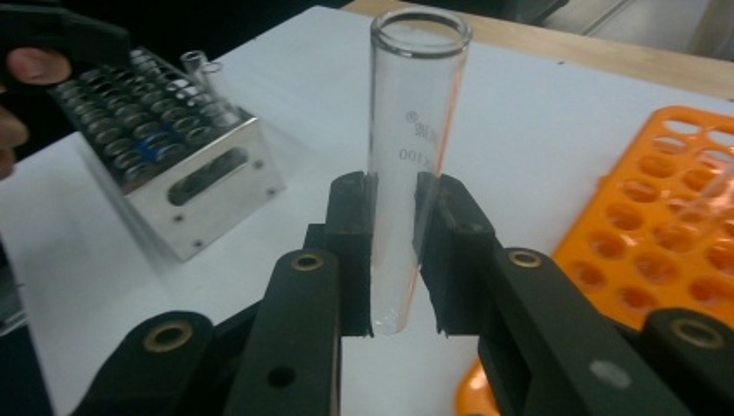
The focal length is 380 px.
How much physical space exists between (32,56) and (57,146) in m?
0.288

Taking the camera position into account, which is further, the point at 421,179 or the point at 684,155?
the point at 684,155

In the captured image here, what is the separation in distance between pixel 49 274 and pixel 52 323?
0.054m

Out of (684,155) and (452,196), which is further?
(684,155)

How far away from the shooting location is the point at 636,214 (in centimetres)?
19.5

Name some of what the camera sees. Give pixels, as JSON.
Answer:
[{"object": "clear test tube", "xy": [407, 165]}]

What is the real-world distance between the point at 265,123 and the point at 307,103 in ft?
0.167

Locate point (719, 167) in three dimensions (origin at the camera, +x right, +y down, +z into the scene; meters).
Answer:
(0.194, -0.022, 0.206)

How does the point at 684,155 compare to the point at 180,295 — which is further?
the point at 180,295

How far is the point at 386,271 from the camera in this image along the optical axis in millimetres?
93

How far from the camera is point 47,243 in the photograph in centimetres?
33.2

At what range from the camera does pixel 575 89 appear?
349 mm

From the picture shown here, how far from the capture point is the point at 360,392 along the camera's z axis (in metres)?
0.206

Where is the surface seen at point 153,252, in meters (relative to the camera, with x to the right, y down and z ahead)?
(-0.173, 0.036, 0.304)

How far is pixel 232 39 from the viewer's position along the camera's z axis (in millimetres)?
693

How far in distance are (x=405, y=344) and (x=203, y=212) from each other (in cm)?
17.4

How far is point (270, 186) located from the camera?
0.313m

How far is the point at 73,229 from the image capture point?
33.9cm
